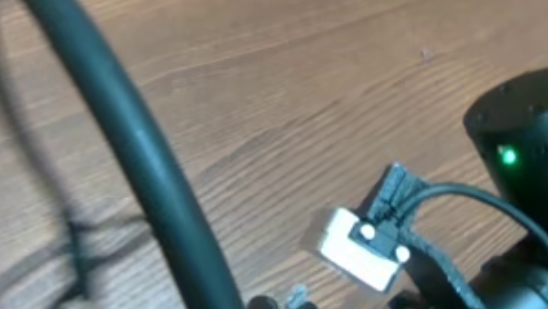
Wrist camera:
What's the depth of the point at (220, 163) in this frame in mm?
Answer: 551
What's the distance to the point at (439, 258) from the camera position in mm?
Answer: 265
Checking: how far is the point at (220, 163) from the point at (189, 37) in mm?
Answer: 157
How far away from the viewer does the point at (273, 85) sit in mm?
Answer: 617
